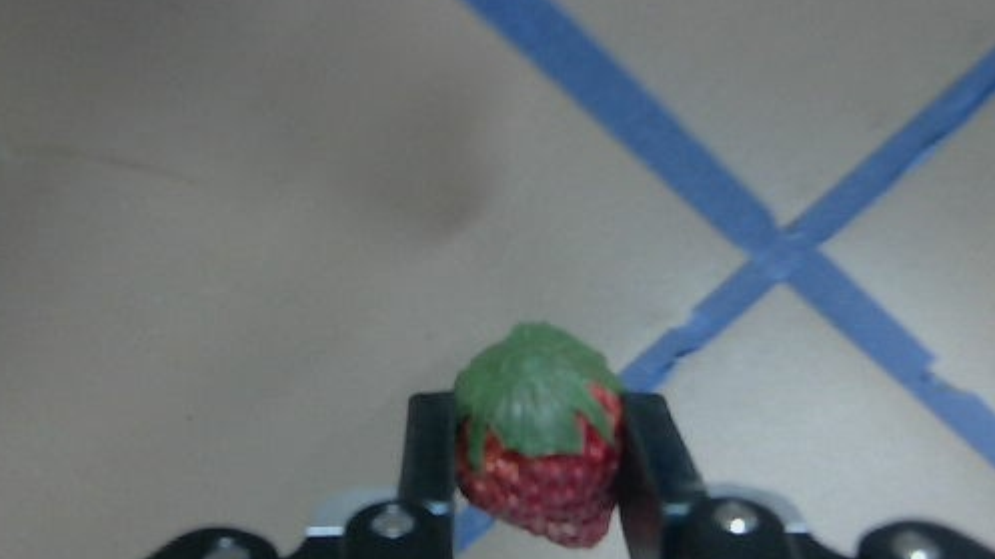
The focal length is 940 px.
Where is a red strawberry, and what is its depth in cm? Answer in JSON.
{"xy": [541, 407], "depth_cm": 14.0}
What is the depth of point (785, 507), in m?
0.191
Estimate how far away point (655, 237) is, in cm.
15.9
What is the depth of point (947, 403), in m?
0.191
